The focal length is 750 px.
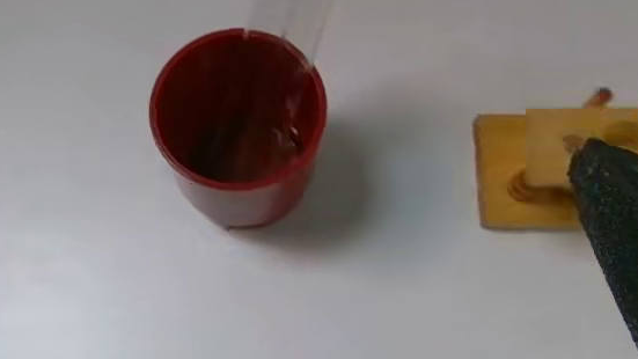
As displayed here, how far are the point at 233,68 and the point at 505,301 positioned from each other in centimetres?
19.0

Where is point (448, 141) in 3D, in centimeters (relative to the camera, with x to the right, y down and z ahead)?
(7.3, -2.2, 44.3)

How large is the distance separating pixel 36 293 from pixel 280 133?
0.536 feet

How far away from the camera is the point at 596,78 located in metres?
0.458

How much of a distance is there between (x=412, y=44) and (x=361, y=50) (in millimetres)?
31

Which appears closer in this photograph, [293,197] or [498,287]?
[293,197]

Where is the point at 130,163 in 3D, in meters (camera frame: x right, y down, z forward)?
(-0.111, -0.009, 0.429)

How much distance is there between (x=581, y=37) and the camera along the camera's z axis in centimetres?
46.7

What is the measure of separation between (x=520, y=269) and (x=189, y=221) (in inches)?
7.19

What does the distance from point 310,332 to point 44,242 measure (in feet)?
0.520

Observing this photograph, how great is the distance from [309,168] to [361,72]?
0.121m

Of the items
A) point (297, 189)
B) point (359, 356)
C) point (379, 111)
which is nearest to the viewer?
point (297, 189)

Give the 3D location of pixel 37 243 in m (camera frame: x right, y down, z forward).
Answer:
(-0.161, 0.037, 0.410)

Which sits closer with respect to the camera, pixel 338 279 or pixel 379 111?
pixel 338 279

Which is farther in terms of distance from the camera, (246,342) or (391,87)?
(391,87)

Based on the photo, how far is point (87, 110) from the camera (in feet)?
1.443

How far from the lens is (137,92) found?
44.5cm

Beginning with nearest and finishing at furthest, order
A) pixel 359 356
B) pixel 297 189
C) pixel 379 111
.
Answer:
pixel 297 189
pixel 359 356
pixel 379 111

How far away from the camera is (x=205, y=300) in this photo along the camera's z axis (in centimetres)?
40.4

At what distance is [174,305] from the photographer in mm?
402

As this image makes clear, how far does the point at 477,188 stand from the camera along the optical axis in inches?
16.90

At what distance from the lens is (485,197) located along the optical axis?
42.1 cm

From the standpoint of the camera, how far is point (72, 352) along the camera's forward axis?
39.1 cm
